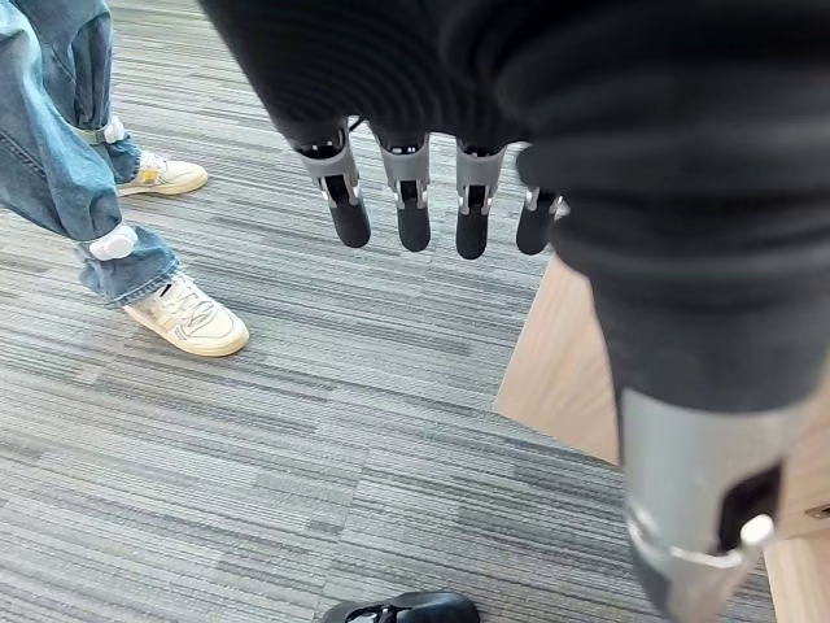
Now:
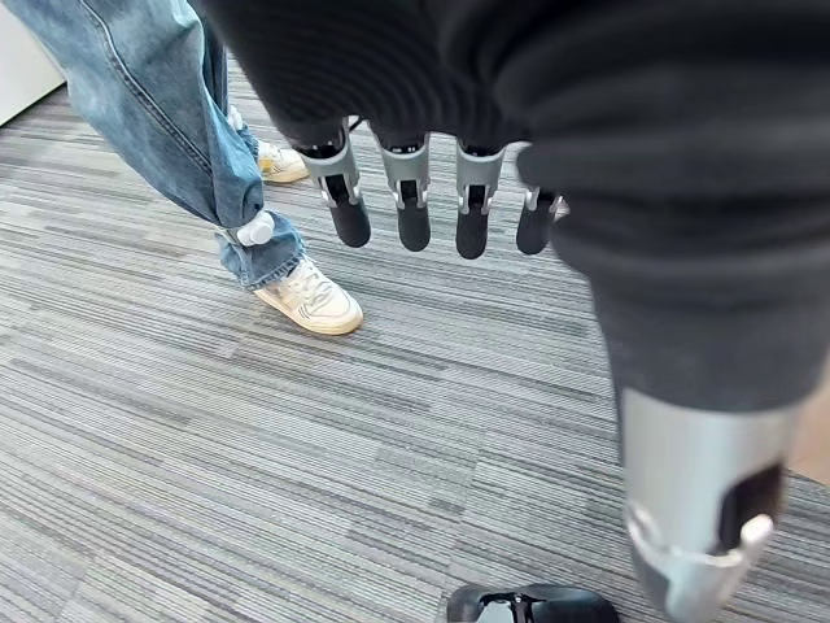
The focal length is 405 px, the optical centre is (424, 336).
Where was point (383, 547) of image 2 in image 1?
[255, 575]
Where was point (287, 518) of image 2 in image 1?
[150, 554]
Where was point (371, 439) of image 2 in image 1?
[250, 465]
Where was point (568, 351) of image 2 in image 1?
[452, 369]
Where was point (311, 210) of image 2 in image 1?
[198, 225]
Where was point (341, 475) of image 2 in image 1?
[214, 505]
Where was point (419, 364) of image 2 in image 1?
[307, 385]
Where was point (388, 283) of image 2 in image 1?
[279, 303]
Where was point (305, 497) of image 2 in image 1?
[172, 531]
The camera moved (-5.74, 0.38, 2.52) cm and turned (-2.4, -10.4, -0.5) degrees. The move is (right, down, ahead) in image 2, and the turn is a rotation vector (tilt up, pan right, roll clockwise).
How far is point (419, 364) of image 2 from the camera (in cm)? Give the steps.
Same point in image 1: (307, 385)
Lens distortion: small
With the camera's turn undone = (307, 385) rotated by (2.4, 10.4, 0.5) degrees = (383, 366)
Shift in x = 383 − 419 = -36 px
Pixels from centre = 383 − 424 = -41 px
Depth = (focal length × move right − pixels from centre × move ahead) / shift = (405 × (-5.74) − (-41) × 2.52) / (-36) = (-2324.7 − (-103.32)) / (-36) = -2221.38 / (-36) = 61.7 cm
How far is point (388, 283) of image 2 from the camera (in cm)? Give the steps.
Same point in image 1: (279, 303)
Lens distortion: small
With the camera's turn undone = (279, 303) rotated by (2.4, 10.4, 0.5) degrees = (358, 287)
Shift in x = 358 − 388 = -30 px
Pixels from centre = 358 − 424 = -66 px
Depth = (focal length × move right − pixels from centre × move ahead) / shift = (405 × (-5.74) − (-66) × 2.52) / (-30) = (-2324.7 − (-166.32)) / (-30) = -2158.38 / (-30) = 71.9 cm
